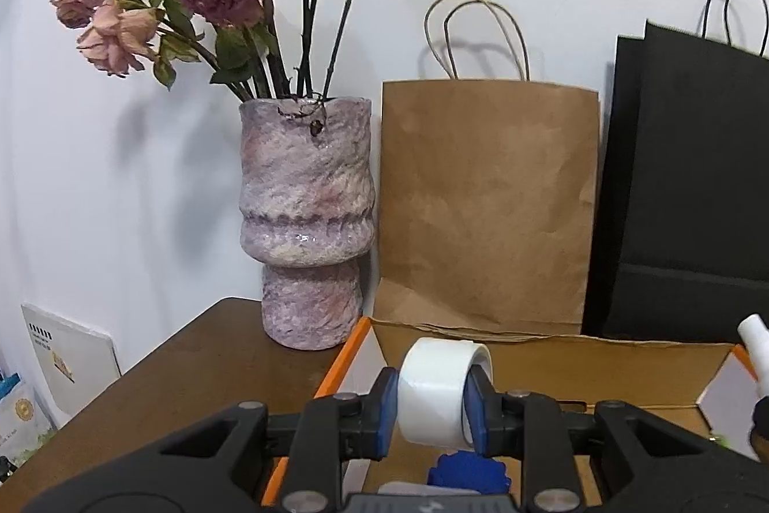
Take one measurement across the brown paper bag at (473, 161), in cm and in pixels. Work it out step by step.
Physical size ≈ 20.7 cm
Opposite edges: (380, 156), (596, 168)
Size in pixels = √((596 − 380)² + (168 − 156)²) = 216 px
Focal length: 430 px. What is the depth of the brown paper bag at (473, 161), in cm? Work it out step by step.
Depth = focal length × physical size / size in pixels = 430 × 20.7 / 216 = 41.2 cm
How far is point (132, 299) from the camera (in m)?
0.612
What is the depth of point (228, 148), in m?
0.487
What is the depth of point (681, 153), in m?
0.297
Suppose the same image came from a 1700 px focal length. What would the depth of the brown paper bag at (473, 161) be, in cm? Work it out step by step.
Depth = focal length × physical size / size in pixels = 1700 × 20.7 / 216 = 162.9 cm
